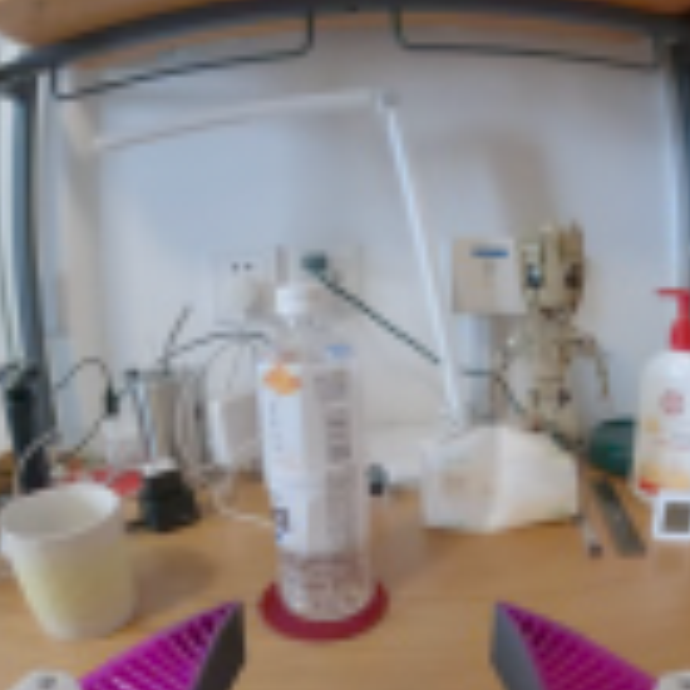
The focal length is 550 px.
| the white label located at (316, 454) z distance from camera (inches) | 11.5 |
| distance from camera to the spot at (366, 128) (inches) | 23.6 |
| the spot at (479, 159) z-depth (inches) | 23.6 |
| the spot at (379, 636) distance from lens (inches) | 11.9 |
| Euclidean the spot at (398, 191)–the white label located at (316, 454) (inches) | 15.8 |
